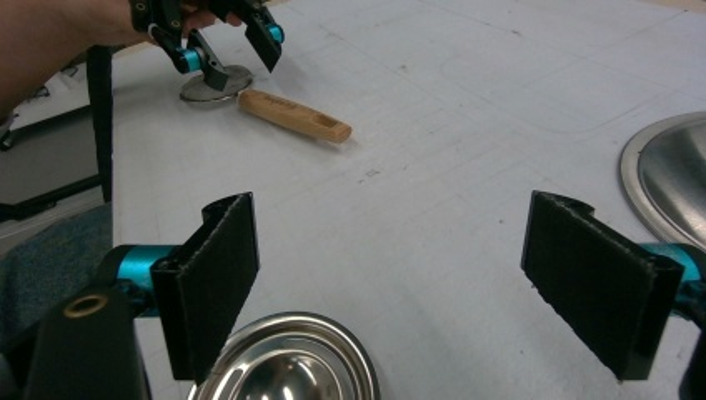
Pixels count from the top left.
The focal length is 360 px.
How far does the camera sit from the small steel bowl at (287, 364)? Around 145 mm.
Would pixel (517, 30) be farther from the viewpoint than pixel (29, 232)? no
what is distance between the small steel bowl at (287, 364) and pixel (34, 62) ~376 mm
